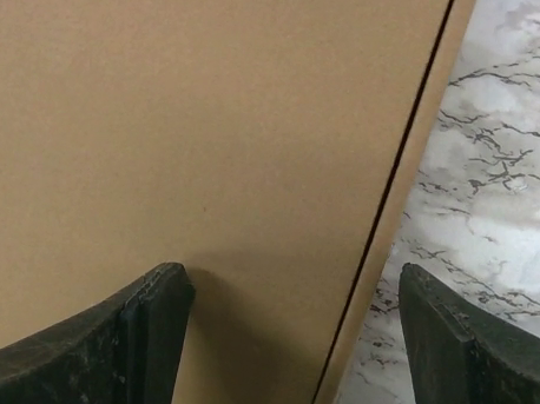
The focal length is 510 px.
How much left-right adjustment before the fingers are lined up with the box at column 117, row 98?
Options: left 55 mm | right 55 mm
left 55 mm
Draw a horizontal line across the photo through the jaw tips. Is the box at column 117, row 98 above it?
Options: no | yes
yes
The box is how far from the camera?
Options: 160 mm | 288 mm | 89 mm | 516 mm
160 mm
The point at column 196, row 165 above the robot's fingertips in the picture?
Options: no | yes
yes
